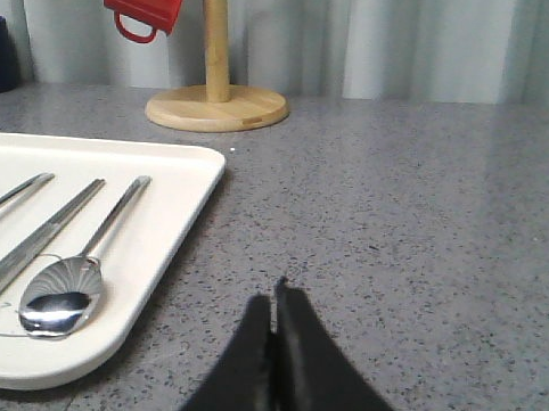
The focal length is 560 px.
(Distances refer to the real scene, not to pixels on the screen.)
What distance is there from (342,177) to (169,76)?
1.083ft

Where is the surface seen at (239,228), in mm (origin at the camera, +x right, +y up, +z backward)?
(-22, -15, -359)

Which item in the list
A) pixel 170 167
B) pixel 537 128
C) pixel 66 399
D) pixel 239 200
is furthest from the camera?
pixel 537 128

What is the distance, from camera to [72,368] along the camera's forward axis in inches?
8.80

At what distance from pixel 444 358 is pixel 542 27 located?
49.2 centimetres

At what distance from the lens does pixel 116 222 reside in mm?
360

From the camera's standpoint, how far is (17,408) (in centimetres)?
22.3

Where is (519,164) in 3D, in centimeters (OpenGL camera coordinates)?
(20.4, 3.4, -47.0)

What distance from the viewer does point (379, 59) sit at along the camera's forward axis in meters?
0.631

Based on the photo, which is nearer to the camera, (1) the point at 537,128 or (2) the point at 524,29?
(1) the point at 537,128

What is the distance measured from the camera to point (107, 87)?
0.673 meters

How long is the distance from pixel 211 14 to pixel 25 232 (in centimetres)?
29.6

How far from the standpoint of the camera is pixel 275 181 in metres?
0.427

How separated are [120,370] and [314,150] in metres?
0.291

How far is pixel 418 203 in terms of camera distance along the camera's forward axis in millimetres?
397

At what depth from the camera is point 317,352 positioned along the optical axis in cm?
8.9

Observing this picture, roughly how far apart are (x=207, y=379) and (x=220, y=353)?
17.6 cm

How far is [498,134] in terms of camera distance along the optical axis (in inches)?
21.17

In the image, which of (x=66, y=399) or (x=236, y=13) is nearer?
(x=66, y=399)

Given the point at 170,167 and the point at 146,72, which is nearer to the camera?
the point at 170,167

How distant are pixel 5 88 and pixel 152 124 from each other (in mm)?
225

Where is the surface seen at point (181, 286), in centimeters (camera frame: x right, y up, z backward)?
(-4.9, -4.3, -29.9)

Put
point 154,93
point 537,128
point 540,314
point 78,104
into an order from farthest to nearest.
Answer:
point 154,93, point 78,104, point 537,128, point 540,314
